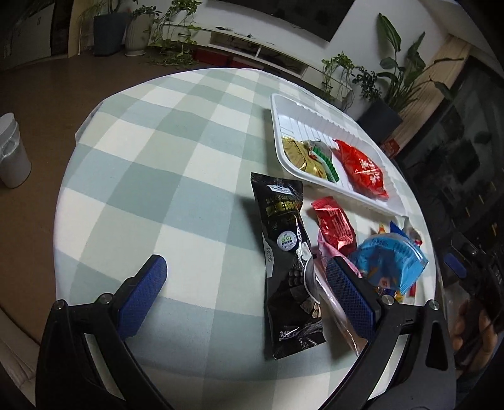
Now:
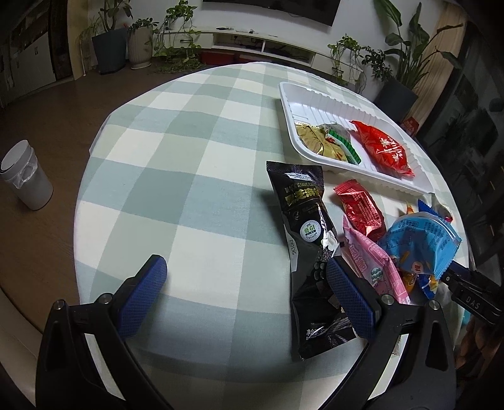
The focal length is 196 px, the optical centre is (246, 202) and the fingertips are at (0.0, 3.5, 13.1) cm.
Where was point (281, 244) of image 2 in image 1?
[259, 251]
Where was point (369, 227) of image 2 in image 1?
[340, 242]
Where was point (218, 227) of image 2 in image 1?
[200, 229]
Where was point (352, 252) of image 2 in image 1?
[324, 264]
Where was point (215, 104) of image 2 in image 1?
[207, 107]
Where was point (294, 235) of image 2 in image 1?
[271, 244]
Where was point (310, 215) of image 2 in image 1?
[287, 226]
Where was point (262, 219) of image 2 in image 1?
[242, 226]
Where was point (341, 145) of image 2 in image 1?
[322, 163]
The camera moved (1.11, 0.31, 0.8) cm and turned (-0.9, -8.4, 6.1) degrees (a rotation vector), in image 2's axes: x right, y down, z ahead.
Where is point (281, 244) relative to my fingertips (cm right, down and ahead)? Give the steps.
Same point in image 1: (259, 251)
Lens distortion: small
Without the rotation = (259, 251) rotated by (0.9, 8.4, -6.1) degrees = (293, 246)
Disparity in x = 293 − 281 = 12 px
Pixels from centre = 293 − 246 = 47 px
Depth = (focal length × move right − pixels from centre × move ahead) ÷ disparity = (196 × 1.11 − 47 × 0.8) ÷ 12 = (217.56 − 37.6) ÷ 12 = 179.96 ÷ 12 = 15.0 cm
Right of the camera = (x − centre x) × depth ÷ focal length = (281 − 246) × 15.0 ÷ 196 = 2.7 cm
Down from the camera = (y − centre y) × depth ÷ focal length = (244 − 202) × 15.0 ÷ 196 = 3.2 cm
From the fingertips = (right, down, depth) − fingertips = (2.7, 3.2, 15.0) − (0.0, 3.5, 13.1) = (2.7, -0.3, 1.9) cm
Would closing now pinch that exact spot? no
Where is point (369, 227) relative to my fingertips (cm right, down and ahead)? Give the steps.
Same point in image 1: (340, 242)
Lens distortion: too large to triangulate
Estimated depth ≈ 17.0 cm
Right of the camera ≈ 12.6 cm
Down from the camera ≈ 2.6 cm
From the fingertips = (right, down, depth) − fingertips = (12.6, 2.6, 17.0) − (0.0, 3.5, 13.1) = (12.6, -0.9, 3.9) cm
Would closing now pinch that exact spot? no
